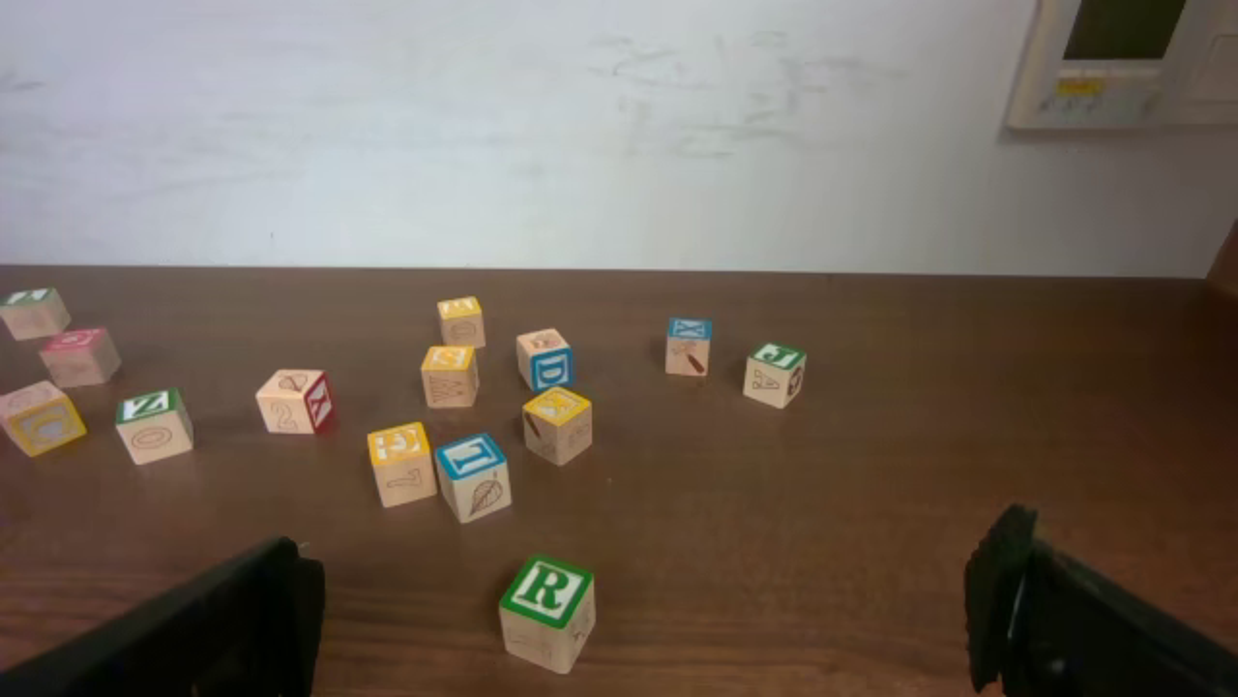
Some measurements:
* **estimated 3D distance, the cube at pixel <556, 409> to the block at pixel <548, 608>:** 136 millimetres
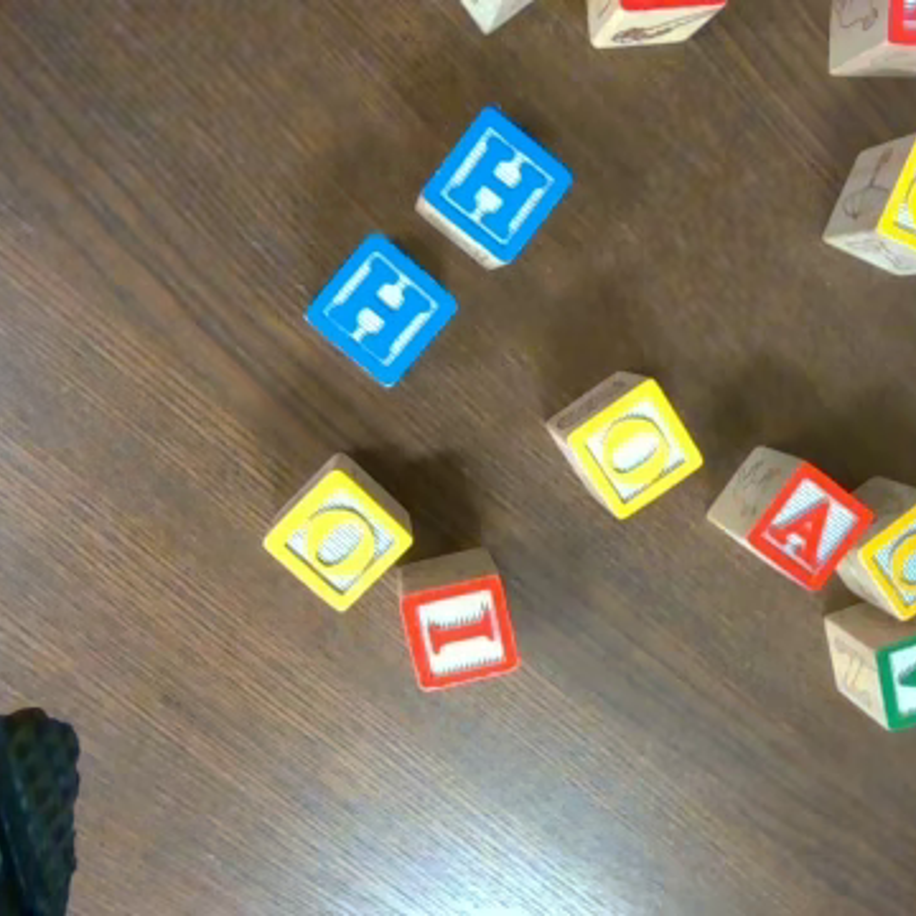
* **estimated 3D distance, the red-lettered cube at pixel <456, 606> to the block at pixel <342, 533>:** 39 millimetres
